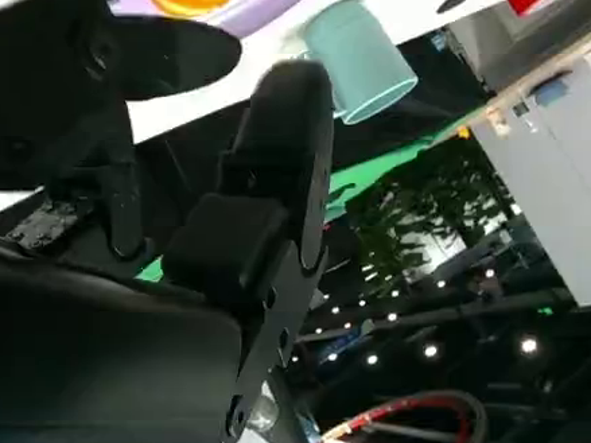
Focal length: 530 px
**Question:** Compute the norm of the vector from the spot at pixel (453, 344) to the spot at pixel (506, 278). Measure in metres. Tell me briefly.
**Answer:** About 0.67 meters.

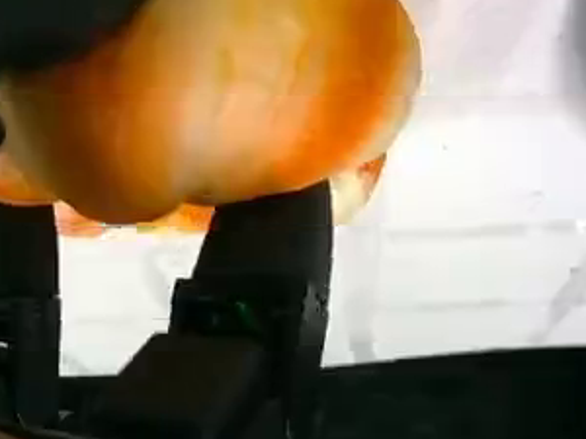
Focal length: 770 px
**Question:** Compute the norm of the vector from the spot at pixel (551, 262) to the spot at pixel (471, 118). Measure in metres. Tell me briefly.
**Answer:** About 0.12 meters.

